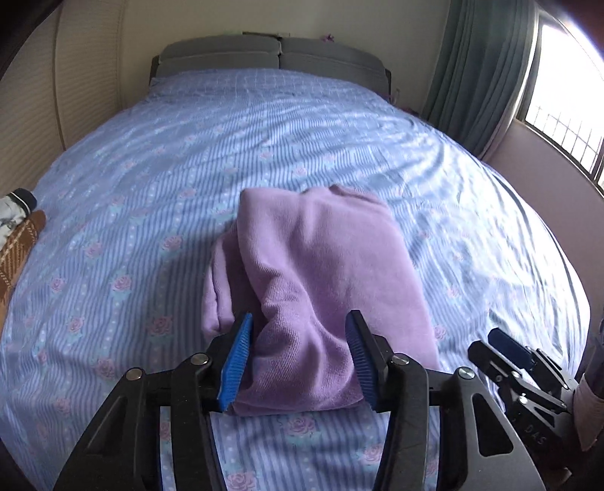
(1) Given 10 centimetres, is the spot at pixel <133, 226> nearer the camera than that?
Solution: nope
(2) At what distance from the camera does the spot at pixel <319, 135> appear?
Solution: 44.2 centimetres
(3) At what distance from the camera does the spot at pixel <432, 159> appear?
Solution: 50.4 centimetres
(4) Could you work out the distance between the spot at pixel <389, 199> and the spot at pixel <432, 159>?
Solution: 34.2 centimetres
